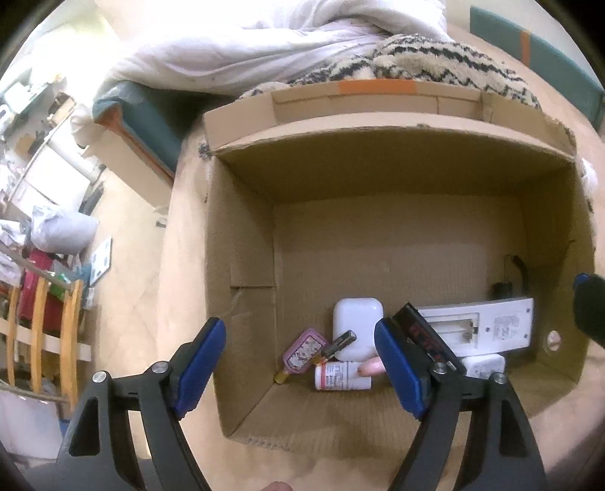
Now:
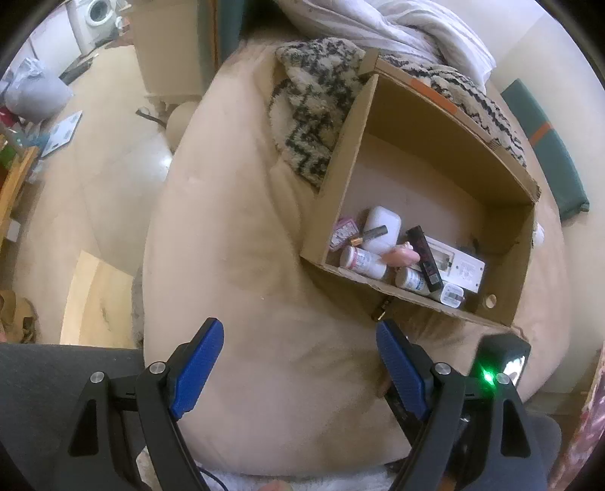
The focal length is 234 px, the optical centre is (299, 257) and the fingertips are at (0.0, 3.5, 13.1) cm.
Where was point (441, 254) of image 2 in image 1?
[458, 322]
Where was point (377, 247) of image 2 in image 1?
[353, 354]
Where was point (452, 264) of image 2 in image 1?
[478, 329]
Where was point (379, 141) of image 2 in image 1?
[318, 204]
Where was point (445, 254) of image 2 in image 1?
[465, 319]
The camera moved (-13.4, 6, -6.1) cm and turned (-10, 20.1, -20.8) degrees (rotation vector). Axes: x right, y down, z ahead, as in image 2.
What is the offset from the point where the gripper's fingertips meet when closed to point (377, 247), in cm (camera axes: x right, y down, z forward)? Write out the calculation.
Match in image 1: (353, 354)
Lens distortion: small
Corrected for the turn = (353, 354) rotated by (10, -20.1, 20.8) degrees = (242, 307)
Parallax in x = 242 − 377 = -135 px
Pixels from centre = 242 − 299 = -57 px
Depth = (focal length × move right − pixels from centre × move ahead) ÷ parallax = (234 × (-13.4) − (-57) × (-6.1)) ÷ (-135) = (-3135.6 − 347.7) ÷ (-135) = -3483.3 ÷ (-135) = 25.8 cm
Right of the camera ≈ 9.0 cm
Down from the camera ≈ -1.1 cm
From the fingertips = (right, down, depth) − fingertips = (9.0, -1.1, 25.8) − (0.0, 3.5, 13.1) = (9.0, -4.6, 12.7) cm
Between the fingers? no
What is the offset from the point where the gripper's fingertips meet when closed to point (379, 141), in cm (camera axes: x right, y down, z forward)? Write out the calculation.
Match in image 1: (318, 204)
Lens distortion: too large to triangulate
Estimated depth ≈ 26.4 cm
Right of the camera ≈ 10.3 cm
Down from the camera ≈ -15.1 cm
From the fingertips = (right, down, depth) − fingertips = (10.3, -15.1, 26.4) − (0.0, 3.5, 13.1) = (10.3, -18.6, 13.3) cm
Between the fingers? no
